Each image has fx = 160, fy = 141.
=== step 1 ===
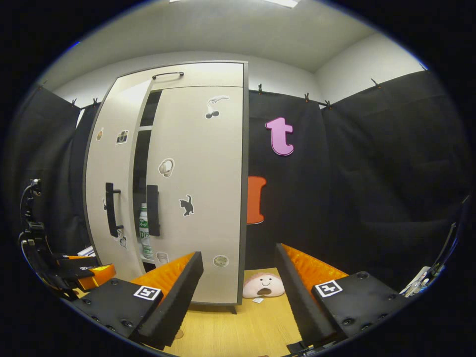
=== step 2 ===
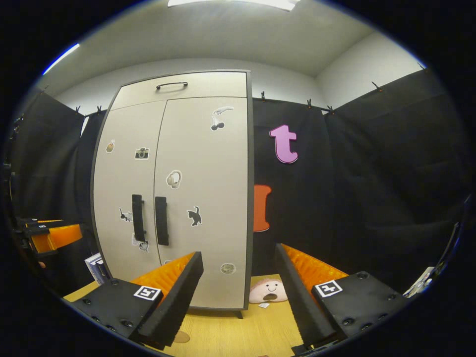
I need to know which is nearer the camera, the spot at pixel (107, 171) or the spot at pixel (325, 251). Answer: the spot at pixel (107, 171)
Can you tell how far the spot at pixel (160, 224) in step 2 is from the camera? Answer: 16.1 in
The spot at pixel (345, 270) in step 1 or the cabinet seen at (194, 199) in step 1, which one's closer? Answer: the cabinet seen at (194, 199) in step 1
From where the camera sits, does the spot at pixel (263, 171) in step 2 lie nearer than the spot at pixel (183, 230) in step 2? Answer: no
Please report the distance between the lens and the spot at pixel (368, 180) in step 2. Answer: 28.6 in
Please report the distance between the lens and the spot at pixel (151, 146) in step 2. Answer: 17.9 in
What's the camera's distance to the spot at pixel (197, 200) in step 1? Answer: 16.9 in
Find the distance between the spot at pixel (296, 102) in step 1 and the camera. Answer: 40.6 in
